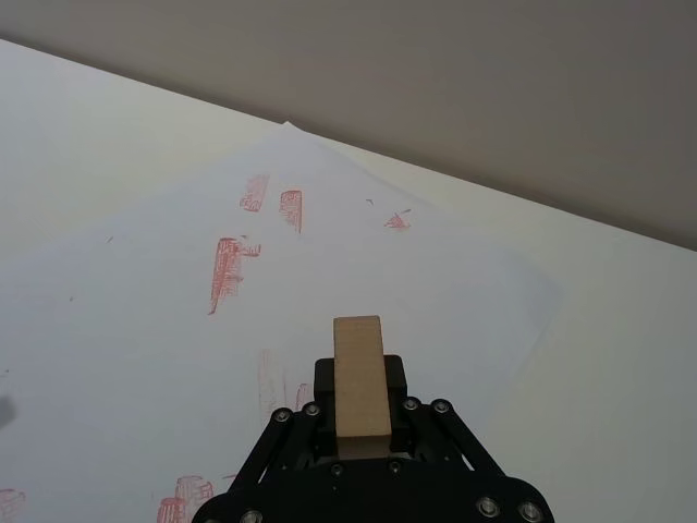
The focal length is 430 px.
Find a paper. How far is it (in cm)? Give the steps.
Pixel: (160, 329)
Edges: (7, 396), (493, 243)
Size in pixels = √((493 - 7)² + (396 - 243)²) = 510 px
Actual size ≈ 24.3 cm
Distance from the camera = focal length × actual size / size in pixels = 430 × 24.3 / 510 = 20.5 cm
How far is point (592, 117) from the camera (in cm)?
24.5
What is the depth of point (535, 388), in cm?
19.6
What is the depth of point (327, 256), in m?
0.232
